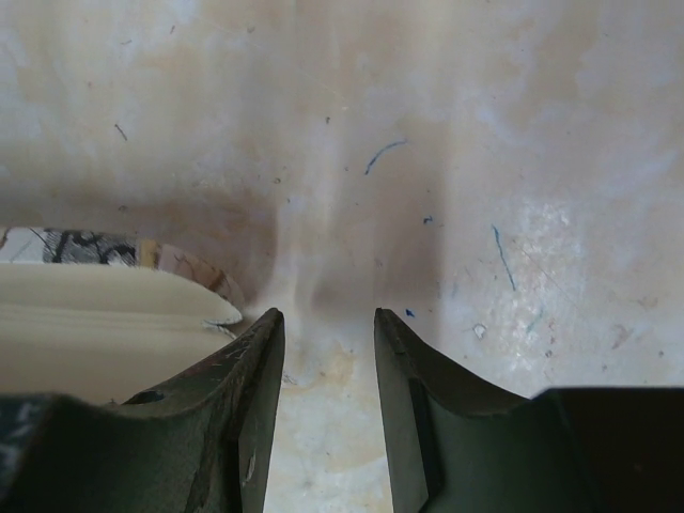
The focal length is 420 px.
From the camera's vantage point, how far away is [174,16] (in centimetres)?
14.9

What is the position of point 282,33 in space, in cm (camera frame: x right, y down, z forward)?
(-2.0, -7.8, 14.3)

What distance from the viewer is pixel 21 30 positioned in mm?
162

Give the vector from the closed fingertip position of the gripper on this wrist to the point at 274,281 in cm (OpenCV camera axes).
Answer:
(-2.3, -1.2, 1.6)

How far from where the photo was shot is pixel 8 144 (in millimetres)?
175

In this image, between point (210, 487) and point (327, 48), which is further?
point (327, 48)

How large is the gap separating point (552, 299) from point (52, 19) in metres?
0.212

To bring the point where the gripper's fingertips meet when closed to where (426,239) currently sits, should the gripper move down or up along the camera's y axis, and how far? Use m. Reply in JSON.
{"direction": "up", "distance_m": 0.027}

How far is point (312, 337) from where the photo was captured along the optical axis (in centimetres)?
16.7

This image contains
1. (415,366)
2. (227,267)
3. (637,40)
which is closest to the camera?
(415,366)

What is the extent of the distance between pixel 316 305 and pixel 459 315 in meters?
0.054

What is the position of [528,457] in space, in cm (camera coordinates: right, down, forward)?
(1.8, 1.9, 4.1)

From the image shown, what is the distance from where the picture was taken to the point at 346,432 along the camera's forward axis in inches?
6.88

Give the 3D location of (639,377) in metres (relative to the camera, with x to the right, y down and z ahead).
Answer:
(0.105, 0.041, 0.146)

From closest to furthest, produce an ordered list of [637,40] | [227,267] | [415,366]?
1. [415,366]
2. [637,40]
3. [227,267]

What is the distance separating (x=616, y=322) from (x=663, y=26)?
0.302 ft

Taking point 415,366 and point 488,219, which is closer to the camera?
point 415,366

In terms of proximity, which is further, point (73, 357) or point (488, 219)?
point (73, 357)

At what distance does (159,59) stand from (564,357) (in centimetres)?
18.4

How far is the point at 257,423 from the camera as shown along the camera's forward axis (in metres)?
0.093

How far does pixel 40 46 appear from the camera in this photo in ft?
0.531

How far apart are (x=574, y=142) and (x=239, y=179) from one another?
116 millimetres

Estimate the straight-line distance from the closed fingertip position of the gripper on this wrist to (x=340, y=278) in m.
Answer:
0.017

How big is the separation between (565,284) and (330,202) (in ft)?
0.286

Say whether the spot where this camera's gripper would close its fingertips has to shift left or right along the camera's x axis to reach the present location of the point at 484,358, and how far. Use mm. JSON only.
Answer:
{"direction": "right", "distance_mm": 57}

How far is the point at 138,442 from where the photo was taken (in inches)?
1.75

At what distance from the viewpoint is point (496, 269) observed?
0.482ft
